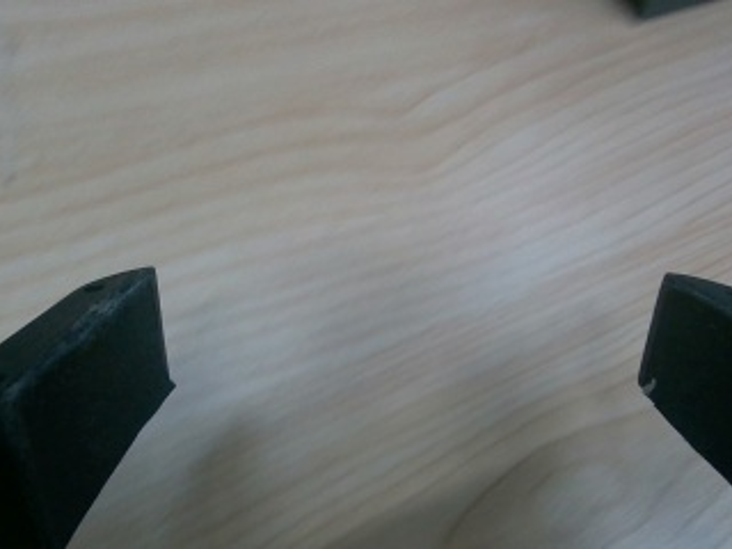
<question>From this vantage point, how far off is pixel (341, 207)? (Unit: centimeters)</question>
<answer>Roughly 14.9 cm from the viewpoint.</answer>
<question>Estimate how far pixel (362, 81) lies from pixel (607, 261) in the physical scene. (Unit: centimeters)</question>
<answer>Estimated: 10.0 cm.</answer>
<question>Tell me the distance between pixel (632, 106) and pixel (341, 207). (Unit: centimeters)</question>
<answer>Roughly 10.8 cm.</answer>
<question>What's the camera depth reading for pixel (362, 81)? (Unit: centimeters)</question>
<answer>Depth: 17.4 cm.</answer>
<question>Where along the depth axis is pixel (671, 225), counting from the camera? (Unit: centimeters)</question>
<answer>I'd say 14.9 cm.</answer>
<question>Please determine how far apart pixel (671, 225) and pixel (394, 422) are. (Unit: centimeters)</question>
<answer>Somewhere around 10.3 cm.</answer>
<question>Where along the depth axis is pixel (607, 261), counting from the camera? (Unit: centimeters)</question>
<answer>Close to 14.2 cm.</answer>
<question>Okay, pixel (273, 314) versus pixel (632, 106): which one's closer to the camera?</question>
<answer>Pixel (273, 314) is nearer the lens.</answer>
